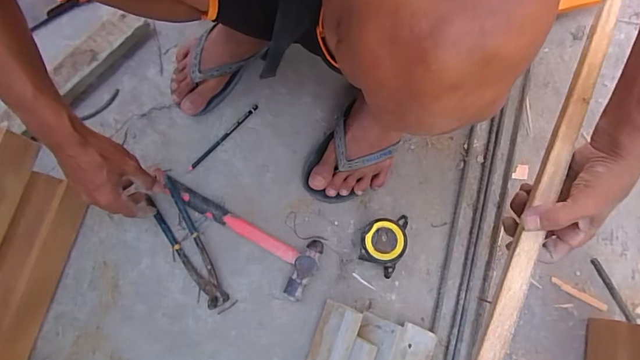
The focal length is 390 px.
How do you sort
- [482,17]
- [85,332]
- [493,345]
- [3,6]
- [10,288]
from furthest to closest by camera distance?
[85,332] > [10,288] > [3,6] > [493,345] > [482,17]

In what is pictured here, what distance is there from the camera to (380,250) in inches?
22.74

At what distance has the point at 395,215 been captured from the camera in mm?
628

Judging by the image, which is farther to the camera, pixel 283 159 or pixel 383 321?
pixel 283 159

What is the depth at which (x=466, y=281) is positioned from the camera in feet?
1.956

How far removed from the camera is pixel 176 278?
60.8cm

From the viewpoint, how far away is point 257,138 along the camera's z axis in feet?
2.166

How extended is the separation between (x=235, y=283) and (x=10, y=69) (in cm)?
39.2

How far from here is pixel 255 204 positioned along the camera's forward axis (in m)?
0.639

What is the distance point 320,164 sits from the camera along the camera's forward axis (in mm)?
618

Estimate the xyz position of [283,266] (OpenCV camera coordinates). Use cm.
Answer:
(-5.9, 13.7, 61.3)

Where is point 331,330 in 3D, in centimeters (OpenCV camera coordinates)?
(1.6, 21.5, 55.4)

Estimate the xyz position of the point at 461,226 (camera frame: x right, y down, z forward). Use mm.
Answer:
(228, 74, 622)

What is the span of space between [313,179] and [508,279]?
32.9 cm

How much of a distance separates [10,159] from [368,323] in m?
0.510

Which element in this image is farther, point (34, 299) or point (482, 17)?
point (34, 299)

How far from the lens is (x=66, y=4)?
2.225ft

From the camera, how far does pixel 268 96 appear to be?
678mm

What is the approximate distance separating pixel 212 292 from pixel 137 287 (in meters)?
0.127

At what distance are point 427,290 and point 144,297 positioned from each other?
43.6 cm

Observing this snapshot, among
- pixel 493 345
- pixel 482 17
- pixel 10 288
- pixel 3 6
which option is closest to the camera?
pixel 482 17

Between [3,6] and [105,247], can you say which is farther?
[105,247]

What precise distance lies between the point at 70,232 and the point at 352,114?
0.474 m
